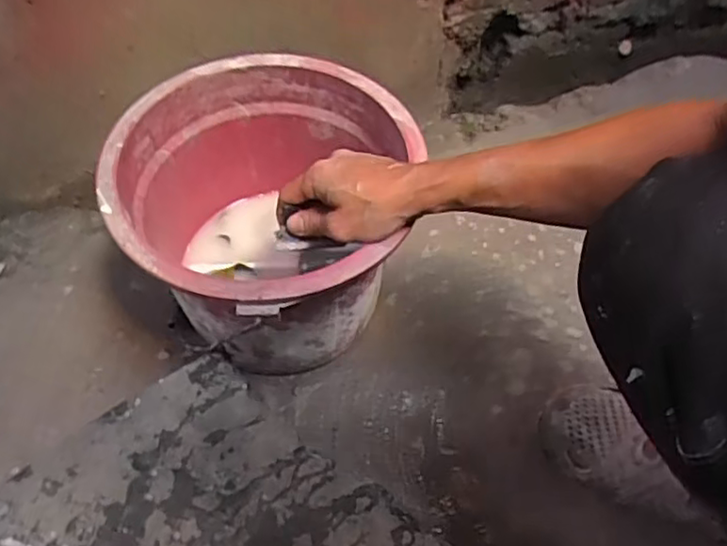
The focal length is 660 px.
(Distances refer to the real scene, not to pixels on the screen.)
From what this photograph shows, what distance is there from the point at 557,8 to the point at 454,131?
41.6cm

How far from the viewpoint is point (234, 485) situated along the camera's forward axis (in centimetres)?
48.9

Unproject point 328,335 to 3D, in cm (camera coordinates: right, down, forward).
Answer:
(-3.5, 6.1, 64.8)

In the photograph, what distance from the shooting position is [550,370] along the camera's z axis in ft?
2.323

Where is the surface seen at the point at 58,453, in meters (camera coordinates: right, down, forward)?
(-0.220, 0.130, 0.477)

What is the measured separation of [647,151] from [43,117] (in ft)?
3.274

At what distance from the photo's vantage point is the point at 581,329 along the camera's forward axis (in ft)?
2.407

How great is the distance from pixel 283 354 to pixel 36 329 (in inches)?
12.14

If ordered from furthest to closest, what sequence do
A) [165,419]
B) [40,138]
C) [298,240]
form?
[40,138], [298,240], [165,419]

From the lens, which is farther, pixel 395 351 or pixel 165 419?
pixel 395 351

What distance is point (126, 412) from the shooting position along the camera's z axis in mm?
516

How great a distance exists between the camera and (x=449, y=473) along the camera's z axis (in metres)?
0.666

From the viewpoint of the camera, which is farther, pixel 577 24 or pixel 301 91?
pixel 577 24

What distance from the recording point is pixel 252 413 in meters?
0.547

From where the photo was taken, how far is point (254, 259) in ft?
2.492

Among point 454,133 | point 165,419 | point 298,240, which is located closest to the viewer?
point 165,419

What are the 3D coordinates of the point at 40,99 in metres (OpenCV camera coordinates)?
(-0.527, -0.284, 1.079)

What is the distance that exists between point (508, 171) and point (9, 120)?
921 mm

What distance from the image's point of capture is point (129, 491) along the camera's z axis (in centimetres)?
46.7

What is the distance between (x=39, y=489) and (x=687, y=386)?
0.415 m

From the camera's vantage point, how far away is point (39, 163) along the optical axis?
3.823 ft

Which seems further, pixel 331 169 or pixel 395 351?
pixel 395 351

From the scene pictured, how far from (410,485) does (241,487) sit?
0.213 m
